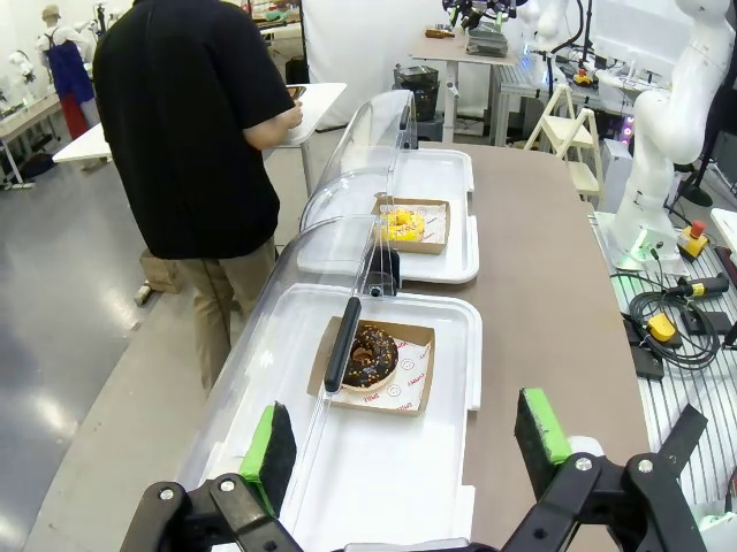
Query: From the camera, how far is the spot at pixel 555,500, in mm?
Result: 79mm
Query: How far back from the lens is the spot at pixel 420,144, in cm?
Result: 104.6cm
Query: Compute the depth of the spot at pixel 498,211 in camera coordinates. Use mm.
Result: 810mm
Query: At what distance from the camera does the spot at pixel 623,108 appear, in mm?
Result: 2013mm
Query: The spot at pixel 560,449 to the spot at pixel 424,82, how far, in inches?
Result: 105.2in
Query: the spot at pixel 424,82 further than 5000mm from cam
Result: nope
